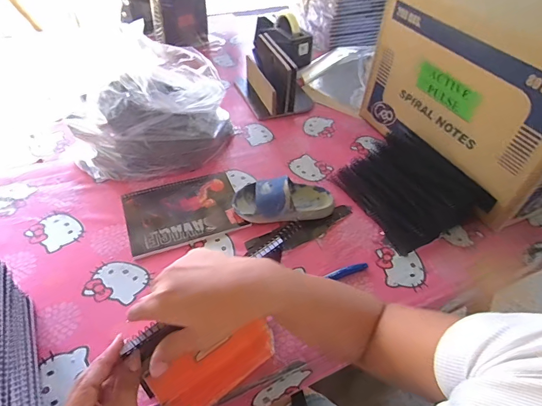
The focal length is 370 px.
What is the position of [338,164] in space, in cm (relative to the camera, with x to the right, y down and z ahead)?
(13.8, -7.8, 74.7)

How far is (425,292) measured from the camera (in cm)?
55.8

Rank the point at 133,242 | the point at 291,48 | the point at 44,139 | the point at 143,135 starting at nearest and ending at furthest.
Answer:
the point at 133,242
the point at 143,135
the point at 44,139
the point at 291,48

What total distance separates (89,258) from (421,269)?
526 mm

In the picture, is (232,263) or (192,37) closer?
(232,263)

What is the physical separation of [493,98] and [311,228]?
354 mm

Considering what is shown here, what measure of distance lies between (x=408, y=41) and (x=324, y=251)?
43.1 centimetres

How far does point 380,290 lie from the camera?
55.5 cm

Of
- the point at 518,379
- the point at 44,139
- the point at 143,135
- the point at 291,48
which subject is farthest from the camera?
the point at 291,48

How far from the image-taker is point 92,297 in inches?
20.92

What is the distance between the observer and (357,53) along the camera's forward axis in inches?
44.87

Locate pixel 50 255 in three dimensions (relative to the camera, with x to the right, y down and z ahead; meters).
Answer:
(-0.349, 0.083, 0.579)

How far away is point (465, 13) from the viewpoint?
23.52 inches

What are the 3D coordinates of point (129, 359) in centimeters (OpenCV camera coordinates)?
(-12.8, 14.3, 33.2)

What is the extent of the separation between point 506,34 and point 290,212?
43.5 cm

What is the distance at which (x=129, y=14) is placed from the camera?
1298mm

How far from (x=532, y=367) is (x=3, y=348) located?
1.522 feet

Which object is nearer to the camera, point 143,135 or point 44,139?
point 143,135

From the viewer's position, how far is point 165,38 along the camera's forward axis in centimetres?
109.4

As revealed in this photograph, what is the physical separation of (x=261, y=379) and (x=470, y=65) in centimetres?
57.3

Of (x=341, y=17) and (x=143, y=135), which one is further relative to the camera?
(x=341, y=17)

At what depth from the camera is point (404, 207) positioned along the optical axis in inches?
24.87

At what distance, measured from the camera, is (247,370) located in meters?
0.466
